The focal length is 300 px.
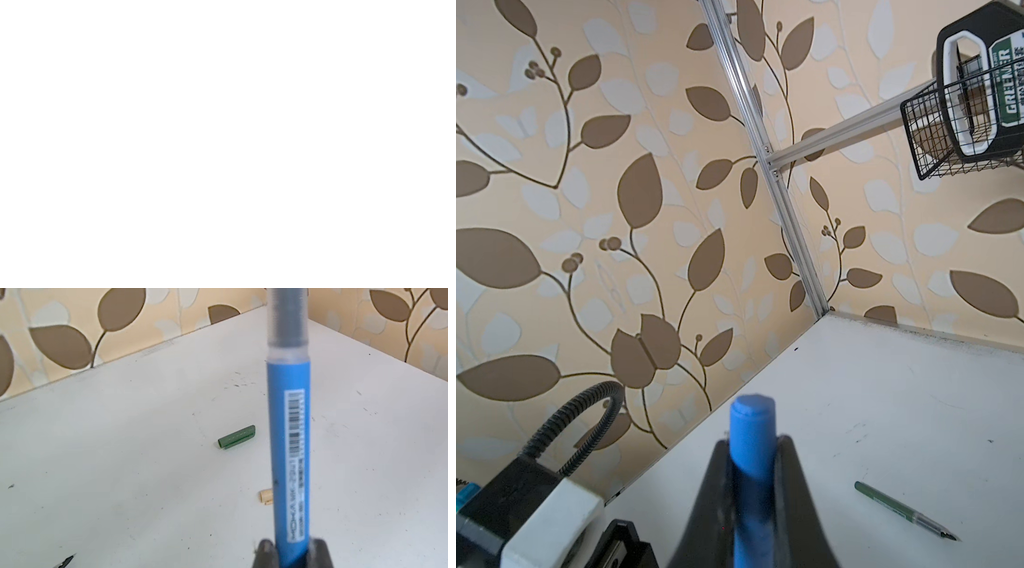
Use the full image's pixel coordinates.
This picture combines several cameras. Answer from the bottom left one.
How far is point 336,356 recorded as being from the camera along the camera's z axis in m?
0.586

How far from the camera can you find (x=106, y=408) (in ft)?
1.709

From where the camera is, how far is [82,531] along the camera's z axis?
0.377m

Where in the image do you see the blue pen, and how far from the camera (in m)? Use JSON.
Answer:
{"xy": [289, 446], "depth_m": 0.076}

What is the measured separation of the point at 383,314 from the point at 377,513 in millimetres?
482

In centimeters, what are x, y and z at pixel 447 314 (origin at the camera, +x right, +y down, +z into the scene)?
(45.9, -21.8, 50.3)

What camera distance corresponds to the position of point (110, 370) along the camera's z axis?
0.595 meters

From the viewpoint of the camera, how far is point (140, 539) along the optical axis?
0.362 metres

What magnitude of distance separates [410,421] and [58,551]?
19.41 inches

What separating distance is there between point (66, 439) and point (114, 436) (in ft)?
0.202

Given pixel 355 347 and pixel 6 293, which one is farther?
pixel 355 347

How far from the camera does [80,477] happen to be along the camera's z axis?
16.87 inches

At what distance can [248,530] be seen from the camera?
0.352 meters

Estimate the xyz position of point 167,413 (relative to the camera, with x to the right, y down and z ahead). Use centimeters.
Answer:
(-8.3, -2.5, 50.1)

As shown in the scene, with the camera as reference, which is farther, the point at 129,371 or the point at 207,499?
the point at 129,371

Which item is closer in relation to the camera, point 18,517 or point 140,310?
point 18,517

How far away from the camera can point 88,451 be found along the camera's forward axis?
0.459 m

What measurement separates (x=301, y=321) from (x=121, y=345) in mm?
634
